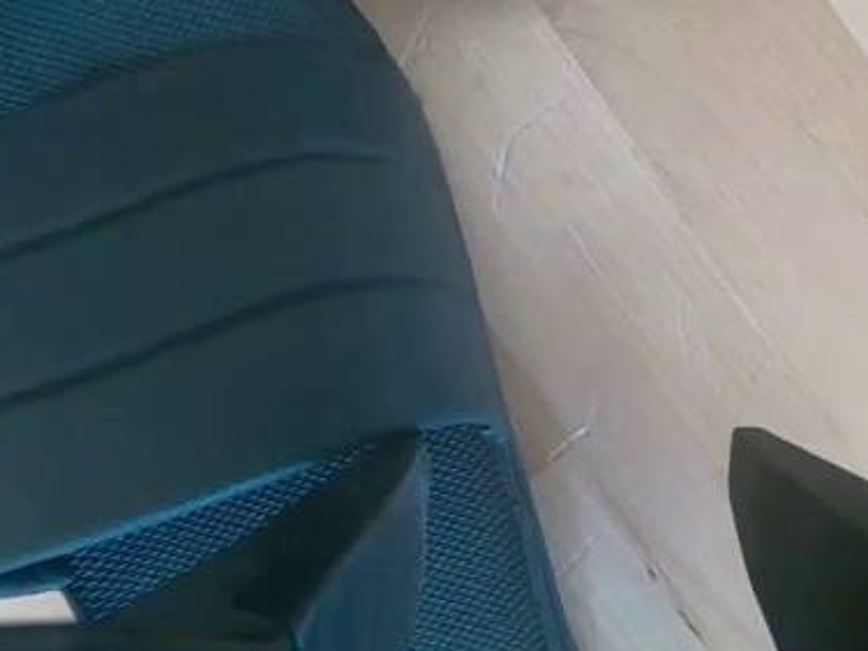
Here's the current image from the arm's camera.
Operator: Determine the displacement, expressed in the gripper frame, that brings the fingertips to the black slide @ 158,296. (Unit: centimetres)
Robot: left 6.9 cm, up 2.1 cm, forward 1.8 cm
